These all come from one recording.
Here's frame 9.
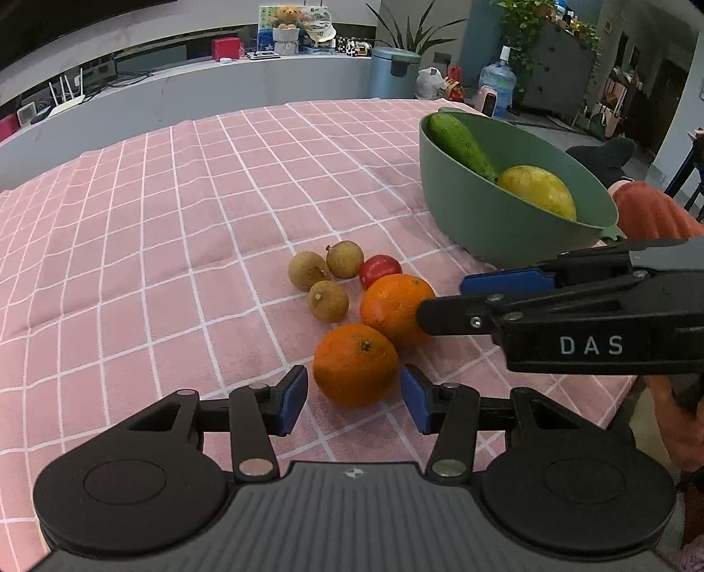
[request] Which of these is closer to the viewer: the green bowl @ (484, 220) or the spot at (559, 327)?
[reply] The spot at (559, 327).
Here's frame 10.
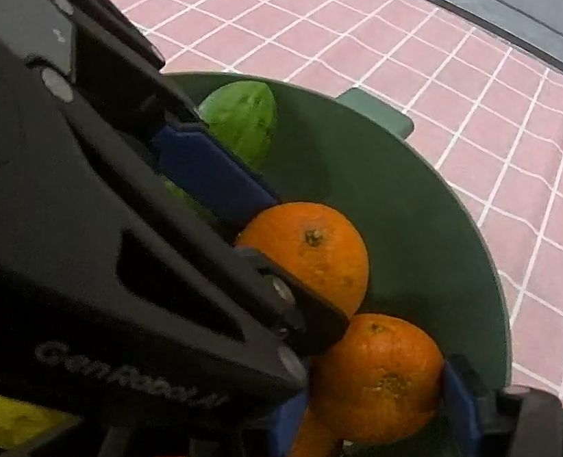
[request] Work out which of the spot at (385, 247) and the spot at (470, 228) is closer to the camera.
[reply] The spot at (470, 228).
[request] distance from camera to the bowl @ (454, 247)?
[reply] Roughly 0.172 meters.
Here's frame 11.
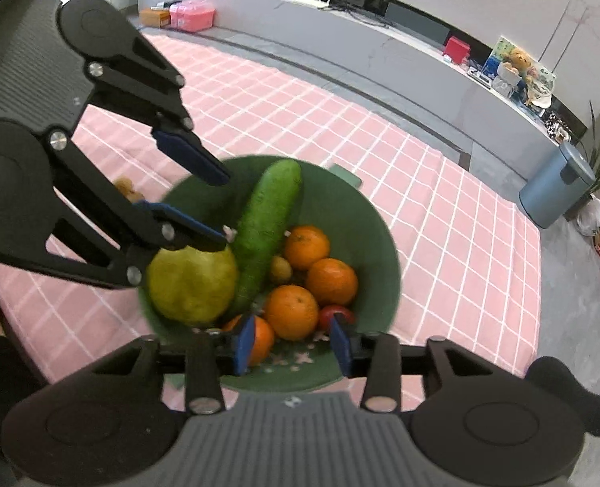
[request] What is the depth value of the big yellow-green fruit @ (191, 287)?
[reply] Roughly 0.172 meters.
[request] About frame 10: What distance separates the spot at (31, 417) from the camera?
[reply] Roughly 0.118 meters.
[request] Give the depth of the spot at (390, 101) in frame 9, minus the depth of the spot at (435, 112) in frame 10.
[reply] 0.204 meters.
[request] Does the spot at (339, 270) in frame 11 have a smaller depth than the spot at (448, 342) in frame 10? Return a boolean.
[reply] False
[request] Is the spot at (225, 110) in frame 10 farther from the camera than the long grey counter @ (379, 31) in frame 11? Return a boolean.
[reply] False
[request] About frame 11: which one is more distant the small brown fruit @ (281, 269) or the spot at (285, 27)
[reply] The spot at (285, 27).
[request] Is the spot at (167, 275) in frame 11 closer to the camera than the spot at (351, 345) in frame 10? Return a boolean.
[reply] False
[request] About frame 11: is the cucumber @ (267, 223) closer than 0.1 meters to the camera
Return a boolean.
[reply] False
